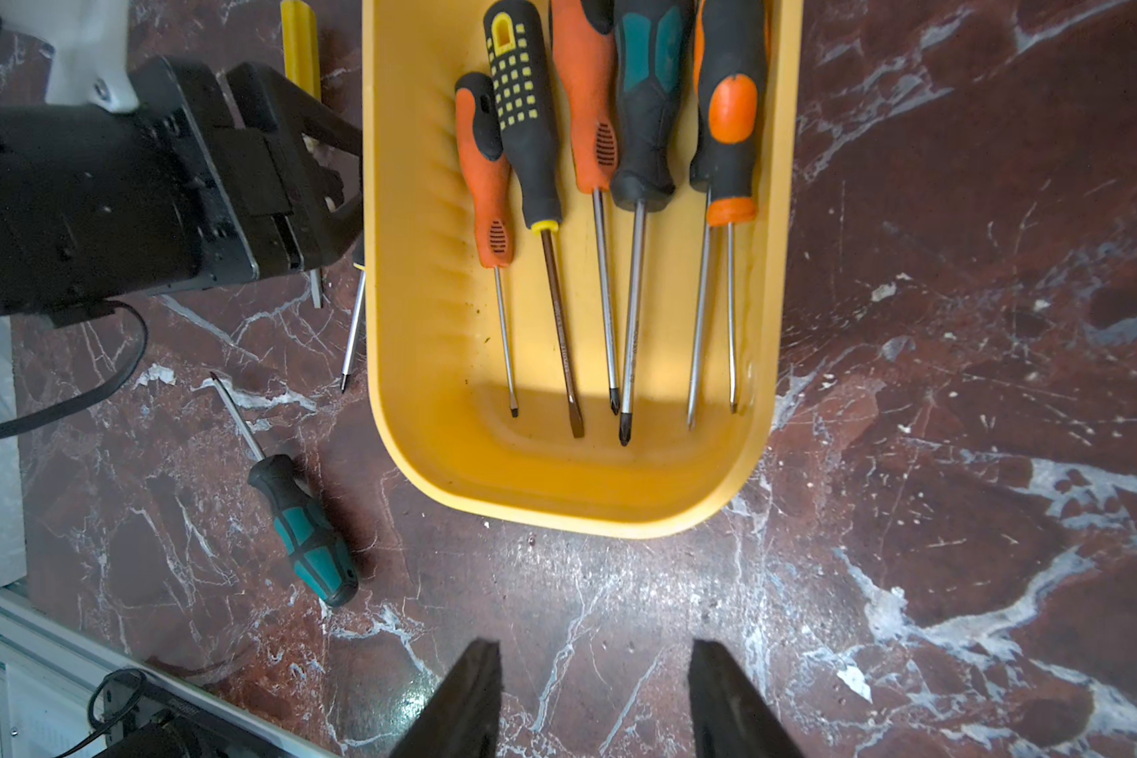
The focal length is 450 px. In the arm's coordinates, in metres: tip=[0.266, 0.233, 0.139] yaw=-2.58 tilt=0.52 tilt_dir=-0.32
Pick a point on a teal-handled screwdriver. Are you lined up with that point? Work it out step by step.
Teal-handled screwdriver: pixel (321, 561)
Going straight down, the gripper lands at: (659, 543)
Error right in the picture ≈ -0.213 m
Error up in the picture ≈ -0.054 m
Picture right, in the arm's axes = (cos(yaw), sin(yaw)) = (cos(-2.58), sin(-2.58)) = (-0.846, -0.533)
Picture up, in the arm's axes = (-sin(yaw), cos(yaw)) = (0.533, -0.846)
Move = error right × picture right + error up × picture up = -0.213 × (-0.846, -0.533) + (-0.054) × (0.533, -0.846) = (0.151, 0.159) m
Goal = tip + move = (0.266, 0.233) + (0.151, 0.159) = (0.417, 0.392) m
Length of the move = √(0.151² + 0.159²) = 0.219 m
Lined up (within 0.02 m)? 0.219 ≥ 0.02, so no
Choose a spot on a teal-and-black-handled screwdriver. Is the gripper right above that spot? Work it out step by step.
Teal-and-black-handled screwdriver: pixel (654, 31)
Going straight down, the gripper lands at: (659, 543)
Error right in the picture ≈ -0.012 m
Error up in the picture ≈ 0.180 m
Picture right, in the arm's axes = (cos(yaw), sin(yaw)) = (cos(-2.58), sin(-2.58)) = (-0.846, -0.533)
Picture up, in the arm's axes = (-sin(yaw), cos(yaw)) = (0.533, -0.846)
Move = error right × picture right + error up × picture up = -0.012 × (-0.846, -0.533) + 0.180 × (0.533, -0.846) = (0.106, -0.146) m
Goal = tip + move = (0.266, 0.233) + (0.106, -0.146) = (0.372, 0.087) m
Length of the move = √(0.106² + (-0.146)²) = 0.180 m
Lined up (within 0.02 m)? 0.180 ≥ 0.02, so no
